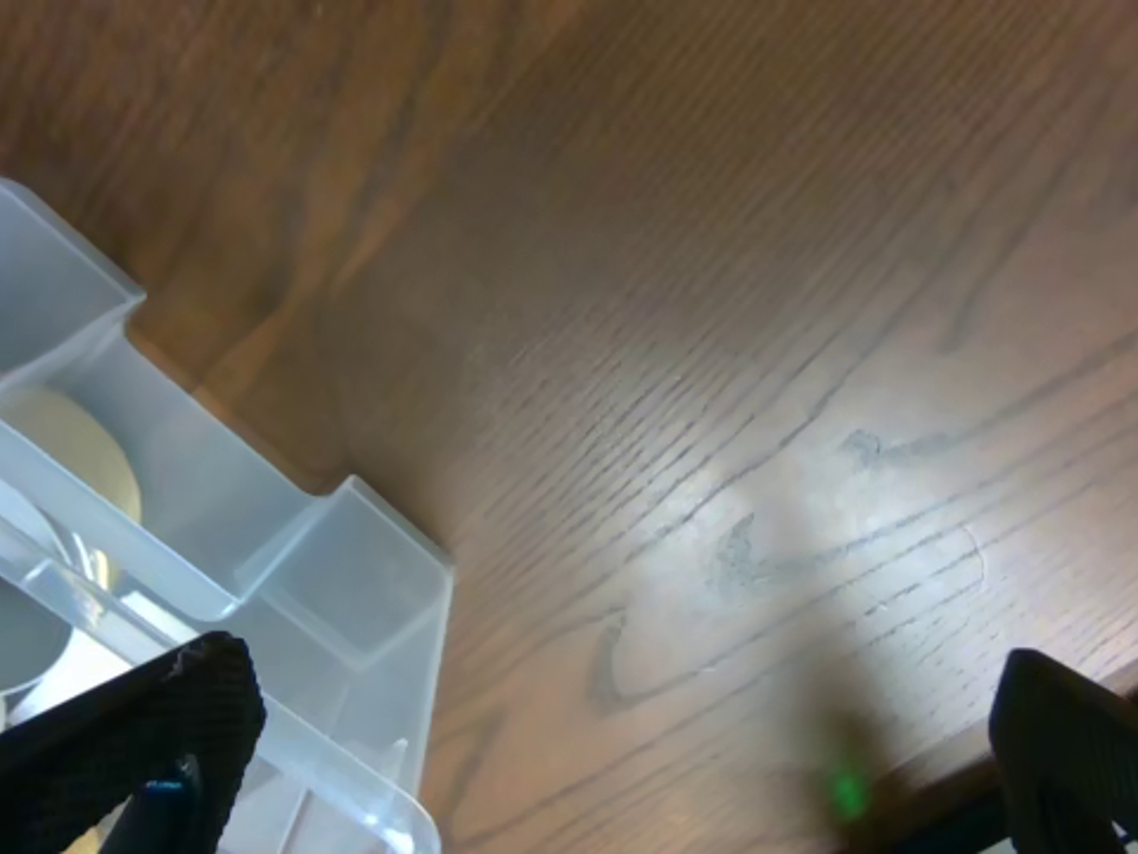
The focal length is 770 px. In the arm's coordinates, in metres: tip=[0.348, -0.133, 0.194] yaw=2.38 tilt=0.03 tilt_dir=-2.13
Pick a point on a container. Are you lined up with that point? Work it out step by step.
Container: at (112, 475)
Going straight down, the gripper lands at: (621, 301)
Error right in the picture ~ -0.207 m
Error up in the picture ~ -0.073 m
Picture right, in the arm's axes = (cos(yaw), sin(yaw)) = (cos(2.38), sin(2.38)) = (-0.724, 0.690)
Picture up, in the arm's axes = (-sin(yaw), cos(yaw)) = (-0.690, -0.724)
Move = error right * picture right + error up * picture up = -0.207 * (-0.724, 0.690) + (-0.073) * (-0.690, -0.724) = (0.200, -0.090) m
New position = tip + move = (0.348, -0.133) + (0.200, -0.090) = (0.548, -0.223) m
Distance to move = sqrt(0.200**2 + (-0.090)**2) = 0.219 m
Lined up (within 0.02 m)? 0.219 >= 0.02, so no
